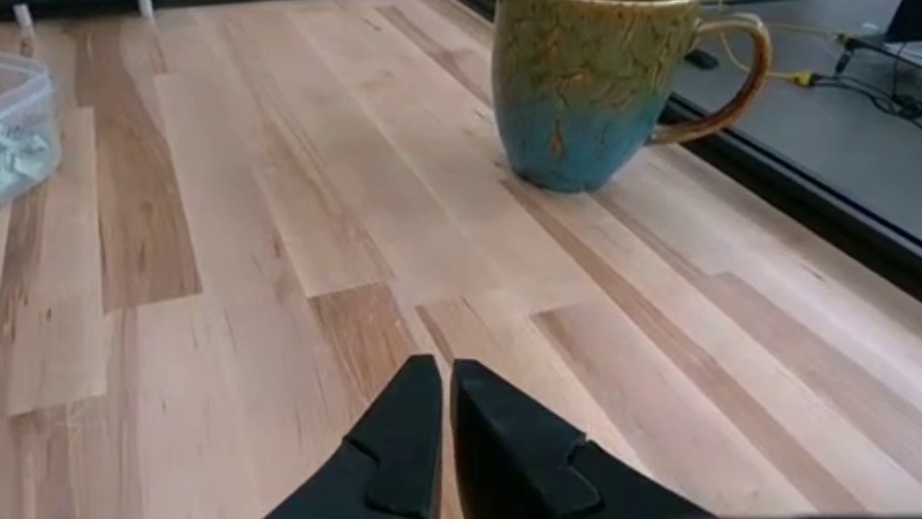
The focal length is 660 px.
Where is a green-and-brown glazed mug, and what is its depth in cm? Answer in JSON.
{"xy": [602, 65], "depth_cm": 31.9}
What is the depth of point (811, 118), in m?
2.57
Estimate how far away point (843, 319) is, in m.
0.30
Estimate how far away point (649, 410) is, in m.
0.26
